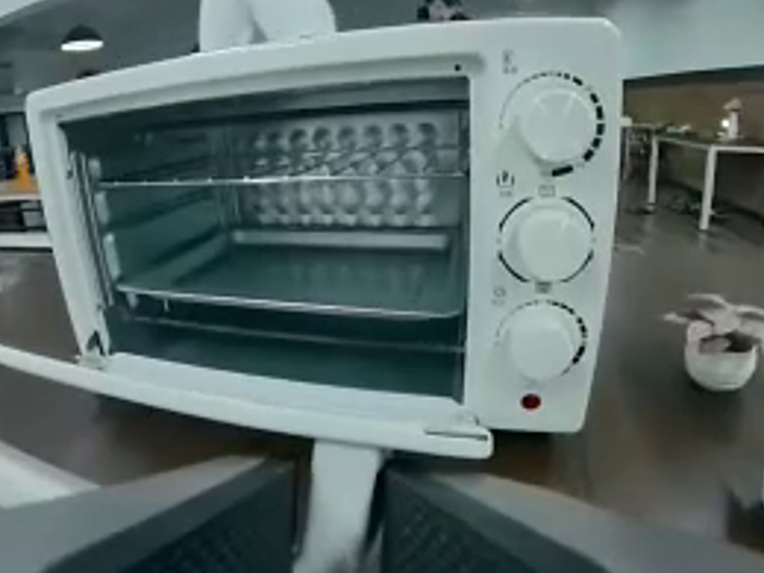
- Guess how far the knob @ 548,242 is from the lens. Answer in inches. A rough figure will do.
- 9 in or so.
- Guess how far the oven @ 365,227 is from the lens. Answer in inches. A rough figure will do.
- 21 in or so.
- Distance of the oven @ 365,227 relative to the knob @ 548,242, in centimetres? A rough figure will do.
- My estimate is 32 cm.
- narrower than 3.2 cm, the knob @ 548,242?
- no
